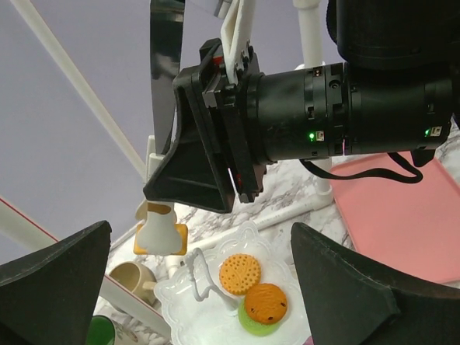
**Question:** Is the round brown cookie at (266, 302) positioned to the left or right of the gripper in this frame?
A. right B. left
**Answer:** A

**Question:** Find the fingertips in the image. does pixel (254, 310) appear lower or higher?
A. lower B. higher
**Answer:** A

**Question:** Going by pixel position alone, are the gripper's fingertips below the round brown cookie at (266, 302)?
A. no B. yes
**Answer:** A

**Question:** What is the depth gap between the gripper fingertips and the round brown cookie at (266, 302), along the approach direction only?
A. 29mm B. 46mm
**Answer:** A

